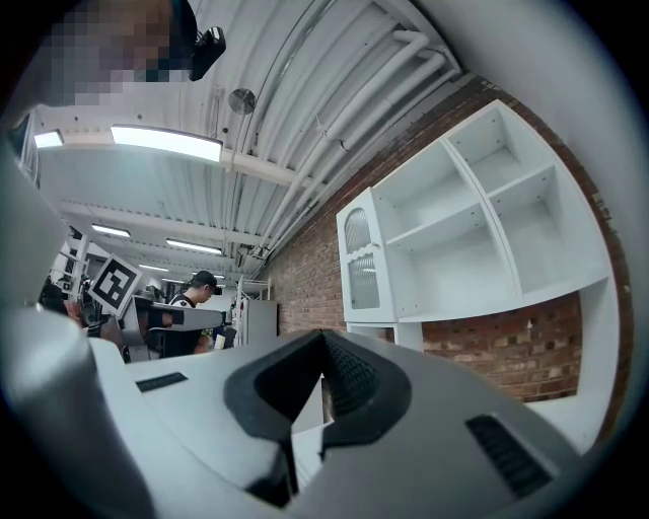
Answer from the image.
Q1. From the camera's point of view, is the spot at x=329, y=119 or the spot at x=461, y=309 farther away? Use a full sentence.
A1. Given the spot at x=461, y=309 and the spot at x=329, y=119, the farther one from the lens is the spot at x=329, y=119.

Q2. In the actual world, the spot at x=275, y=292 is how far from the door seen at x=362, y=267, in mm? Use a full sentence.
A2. The 3D distance between the spot at x=275, y=292 and the door seen at x=362, y=267 comes to 2506mm.

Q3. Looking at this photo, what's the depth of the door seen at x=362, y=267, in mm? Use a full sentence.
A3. The door seen at x=362, y=267 lies at roughly 709mm from the camera.

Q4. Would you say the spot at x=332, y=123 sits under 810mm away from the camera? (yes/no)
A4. No

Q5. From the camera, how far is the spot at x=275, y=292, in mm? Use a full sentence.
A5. From the lens, the spot at x=275, y=292 is about 2851mm away.

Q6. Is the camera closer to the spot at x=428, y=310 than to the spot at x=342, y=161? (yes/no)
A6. Yes

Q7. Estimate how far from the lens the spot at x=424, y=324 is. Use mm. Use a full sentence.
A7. Seen from the camera, the spot at x=424, y=324 lies at a depth of 657mm.

